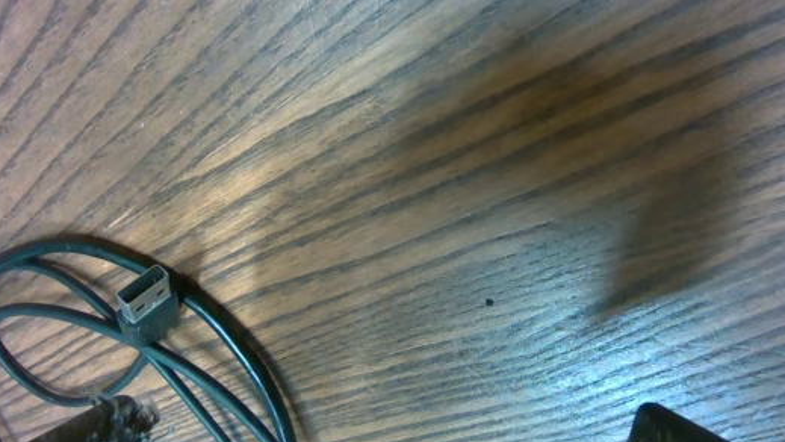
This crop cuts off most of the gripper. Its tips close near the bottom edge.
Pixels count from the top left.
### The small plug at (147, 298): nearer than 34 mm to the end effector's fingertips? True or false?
False.

